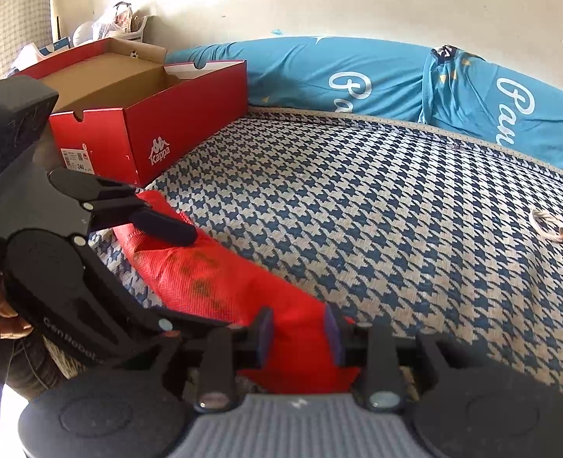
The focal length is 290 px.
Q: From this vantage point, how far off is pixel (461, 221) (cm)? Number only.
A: 26.2
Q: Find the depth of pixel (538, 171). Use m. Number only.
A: 0.347
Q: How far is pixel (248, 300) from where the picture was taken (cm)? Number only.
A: 16.6
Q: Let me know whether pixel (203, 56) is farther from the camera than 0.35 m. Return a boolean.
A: true
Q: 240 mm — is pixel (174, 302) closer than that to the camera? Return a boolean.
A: true
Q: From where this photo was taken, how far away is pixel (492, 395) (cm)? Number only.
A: 4.2
